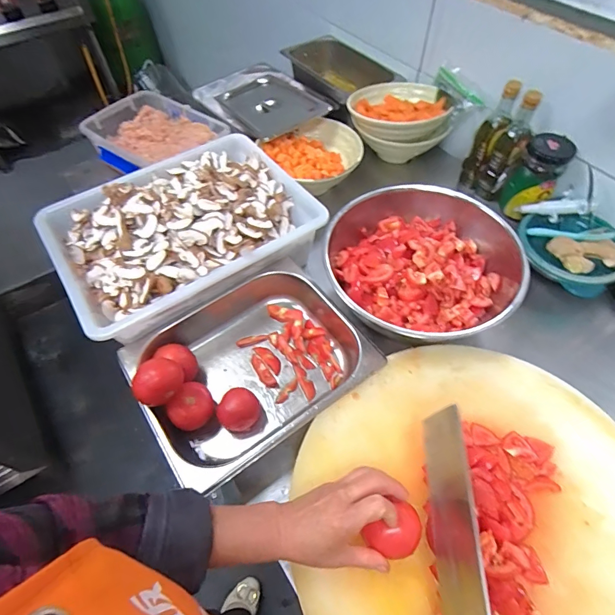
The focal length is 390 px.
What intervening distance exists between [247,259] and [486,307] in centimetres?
39.2

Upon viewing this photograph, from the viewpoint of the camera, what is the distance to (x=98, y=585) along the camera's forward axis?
225mm

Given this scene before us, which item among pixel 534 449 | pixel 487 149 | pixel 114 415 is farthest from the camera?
pixel 114 415

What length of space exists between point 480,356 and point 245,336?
1.247 feet

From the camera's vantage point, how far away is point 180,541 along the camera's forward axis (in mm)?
364

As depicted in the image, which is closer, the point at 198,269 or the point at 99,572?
the point at 99,572

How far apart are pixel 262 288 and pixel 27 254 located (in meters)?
1.512

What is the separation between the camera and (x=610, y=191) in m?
0.692

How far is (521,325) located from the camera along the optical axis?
2.225 ft

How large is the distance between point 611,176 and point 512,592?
0.672 meters

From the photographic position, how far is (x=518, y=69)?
29.64 inches

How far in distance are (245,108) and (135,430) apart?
1.093 metres

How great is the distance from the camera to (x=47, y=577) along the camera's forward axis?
0.210 m

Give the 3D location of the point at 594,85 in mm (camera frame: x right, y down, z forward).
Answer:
(475, -367, 652)

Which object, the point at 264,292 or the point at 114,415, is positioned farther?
the point at 114,415

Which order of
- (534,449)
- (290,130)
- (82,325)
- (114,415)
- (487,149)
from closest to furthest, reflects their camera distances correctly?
1. (534,449)
2. (82,325)
3. (487,149)
4. (290,130)
5. (114,415)

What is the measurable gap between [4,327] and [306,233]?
1.525m

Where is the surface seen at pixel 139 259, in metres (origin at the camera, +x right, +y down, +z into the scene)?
(-0.265, -0.075, 0.621)

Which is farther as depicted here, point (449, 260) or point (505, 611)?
point (449, 260)

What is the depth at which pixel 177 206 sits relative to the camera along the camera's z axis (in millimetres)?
649

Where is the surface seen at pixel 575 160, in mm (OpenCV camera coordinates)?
(482, -265, 707)

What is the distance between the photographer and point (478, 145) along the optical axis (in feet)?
2.743

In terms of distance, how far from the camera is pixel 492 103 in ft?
2.736
